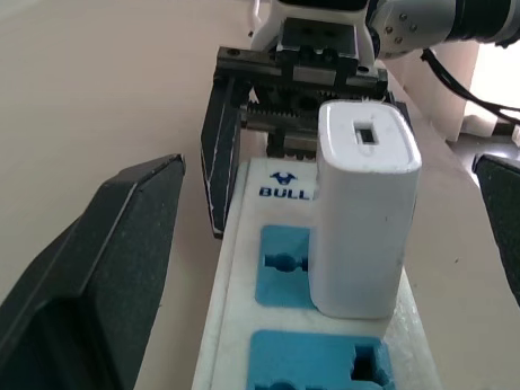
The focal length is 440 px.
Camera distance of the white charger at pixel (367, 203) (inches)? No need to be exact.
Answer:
Approximately 4in.
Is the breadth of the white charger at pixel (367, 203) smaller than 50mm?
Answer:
yes
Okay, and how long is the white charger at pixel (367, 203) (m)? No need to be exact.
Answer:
Around 0.06m long.
